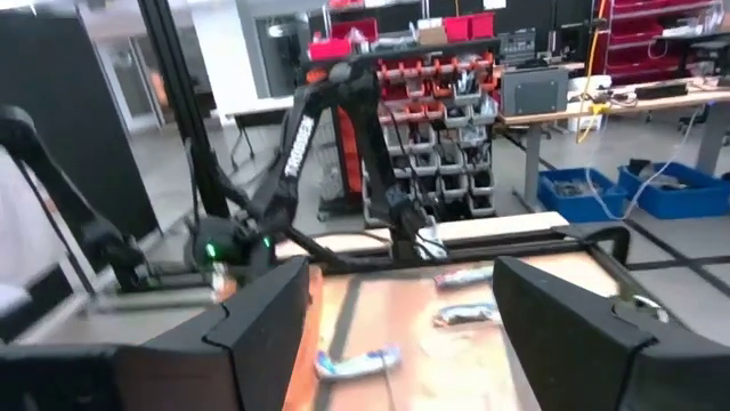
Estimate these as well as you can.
Measured from the camera, is the point at <528, 198> farther than the point at <313, 17>? Answer yes or no. Answer: No.
How far off is the point at <713, 281> from whoever took this picture? Tell me briefly. Answer: I'd estimate 1.77 meters.
Could you work out the distance between the point at <528, 198> and the point at <615, 33>? Tell me briefly. Answer: I get 3.05 meters.
camera distance: the point at <703, 317> less than the point at <589, 216>? Answer yes or no. Answer: Yes.
Find the depth of the point at <615, 33>. Tell me briefly. Answer: The depth is 4.32 meters.
How far back from the lens is the point at <623, 257>? Tell me briefly. Answer: 0.74 meters.
